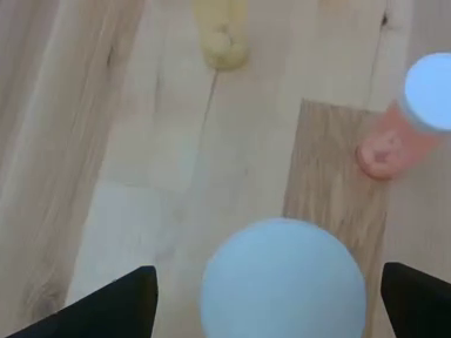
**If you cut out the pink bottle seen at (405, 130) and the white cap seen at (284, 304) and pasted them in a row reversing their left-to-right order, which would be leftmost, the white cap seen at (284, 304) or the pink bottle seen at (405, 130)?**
the pink bottle

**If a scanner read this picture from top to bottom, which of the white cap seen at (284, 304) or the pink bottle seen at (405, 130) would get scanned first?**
the pink bottle

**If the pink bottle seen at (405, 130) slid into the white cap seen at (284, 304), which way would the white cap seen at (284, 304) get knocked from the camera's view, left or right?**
left

